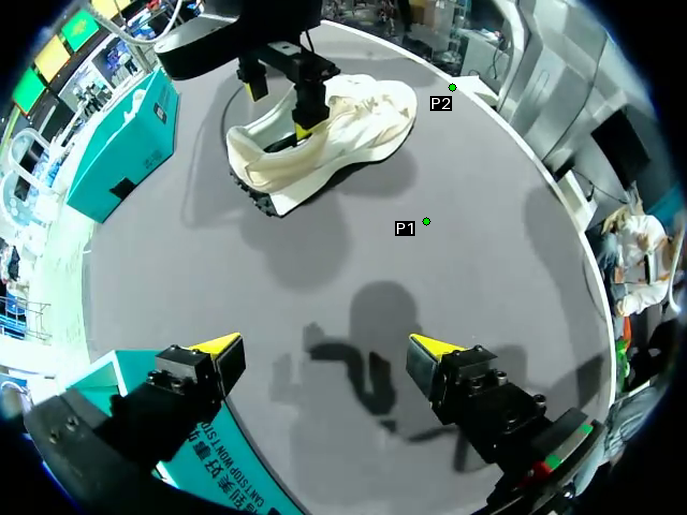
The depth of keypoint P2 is 341 millimeters.
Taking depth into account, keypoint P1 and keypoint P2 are 361 millimeters apart.
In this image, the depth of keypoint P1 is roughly 262 millimeters.
